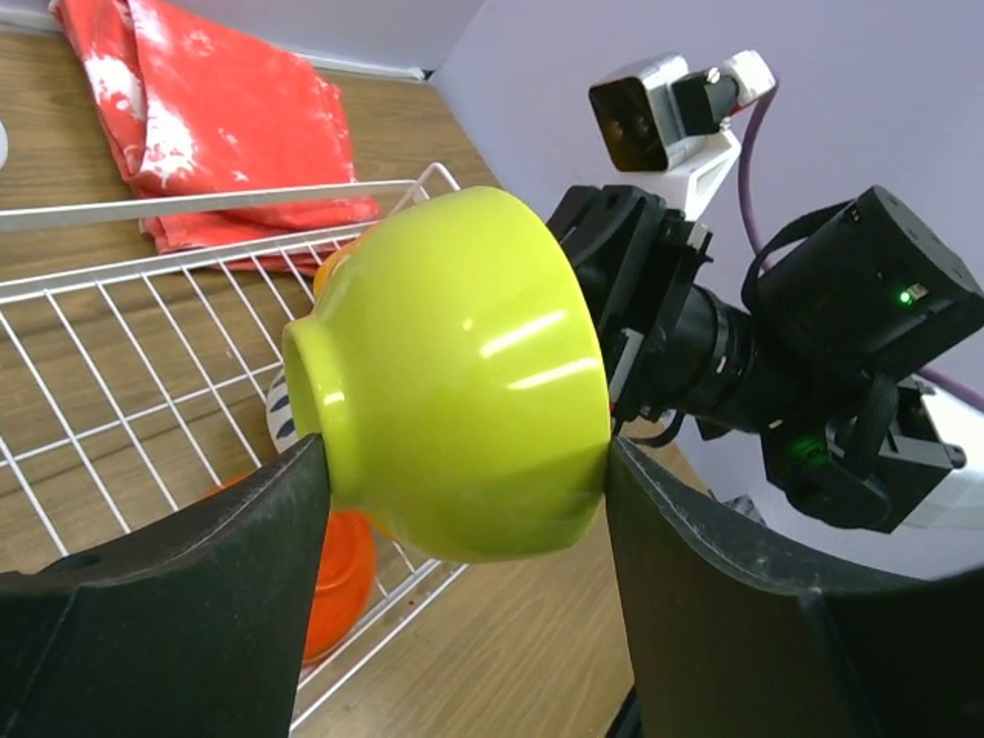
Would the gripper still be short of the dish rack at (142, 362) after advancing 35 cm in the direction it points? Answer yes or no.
no
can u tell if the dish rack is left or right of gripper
left
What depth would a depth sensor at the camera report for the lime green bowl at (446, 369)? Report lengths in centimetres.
13.0 cm
